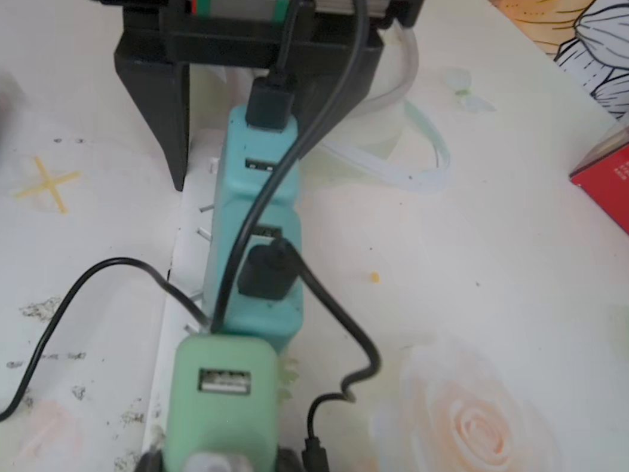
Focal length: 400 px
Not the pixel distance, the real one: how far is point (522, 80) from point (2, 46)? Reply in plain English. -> Estimated: 387 mm.
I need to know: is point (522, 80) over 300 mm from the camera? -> yes
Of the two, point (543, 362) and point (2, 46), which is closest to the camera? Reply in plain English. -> Point (2, 46) is nearer the lens.
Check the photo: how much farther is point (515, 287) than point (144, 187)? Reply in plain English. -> 87 mm, approximately.
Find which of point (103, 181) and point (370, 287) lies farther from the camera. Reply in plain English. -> It's point (370, 287).
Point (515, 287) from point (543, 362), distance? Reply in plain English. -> roughly 41 mm
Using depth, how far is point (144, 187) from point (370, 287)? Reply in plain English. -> Around 129 mm, point to point.
